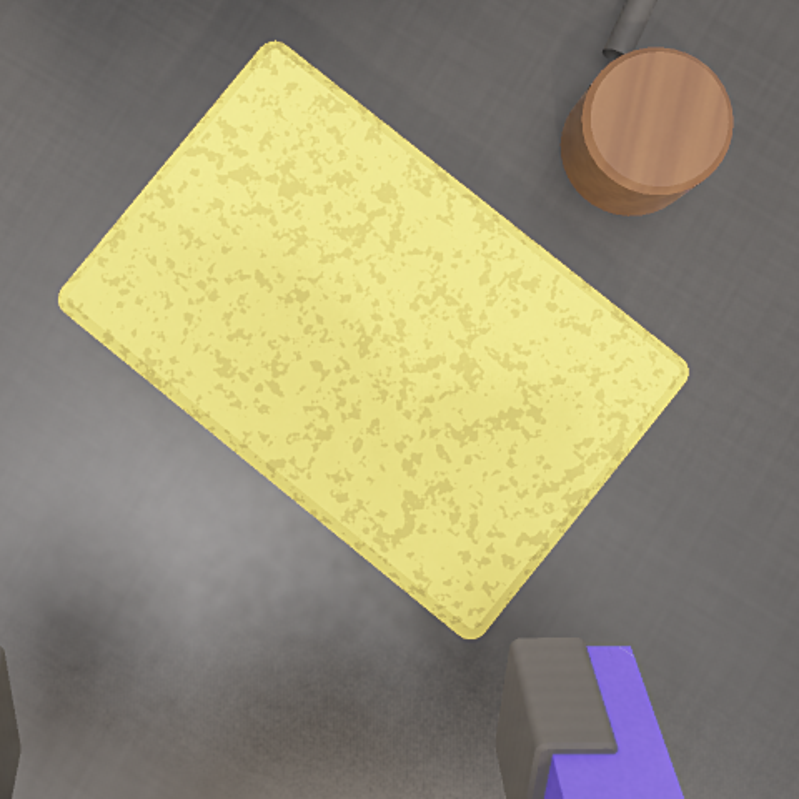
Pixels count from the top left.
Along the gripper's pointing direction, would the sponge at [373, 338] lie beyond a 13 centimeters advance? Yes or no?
No.

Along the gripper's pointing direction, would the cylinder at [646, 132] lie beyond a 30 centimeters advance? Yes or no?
No.

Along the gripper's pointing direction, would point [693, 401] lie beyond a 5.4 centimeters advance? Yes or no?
Yes.

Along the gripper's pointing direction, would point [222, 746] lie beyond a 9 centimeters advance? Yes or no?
No.

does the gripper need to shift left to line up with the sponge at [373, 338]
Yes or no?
No.

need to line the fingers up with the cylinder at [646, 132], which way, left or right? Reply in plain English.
To center on the cylinder at [646, 132], the arm must translate right.

